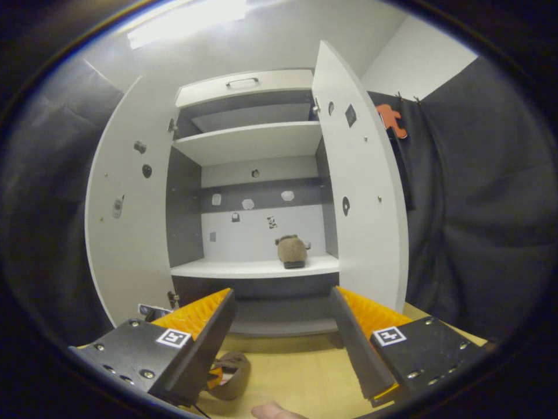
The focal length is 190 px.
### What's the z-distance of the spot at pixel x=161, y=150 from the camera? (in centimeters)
Maybe 44.0 cm.

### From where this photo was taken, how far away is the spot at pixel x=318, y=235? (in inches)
27.5 in from the camera.

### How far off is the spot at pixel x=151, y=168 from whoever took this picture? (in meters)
0.397 m.

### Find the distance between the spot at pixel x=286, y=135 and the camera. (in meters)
Roughly 0.560 m.

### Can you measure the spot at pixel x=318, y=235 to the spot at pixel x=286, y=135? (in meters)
About 0.429 m apart.

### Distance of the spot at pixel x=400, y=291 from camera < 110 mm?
Nope.

